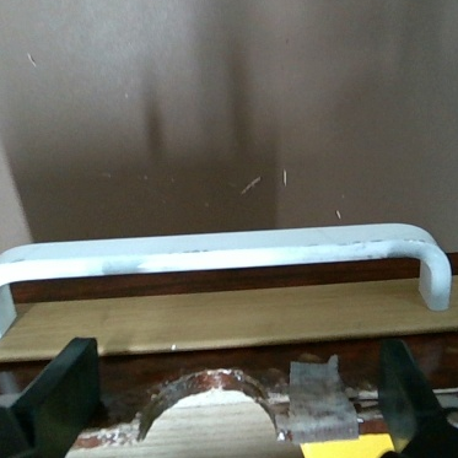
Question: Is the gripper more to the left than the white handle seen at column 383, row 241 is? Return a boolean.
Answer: true

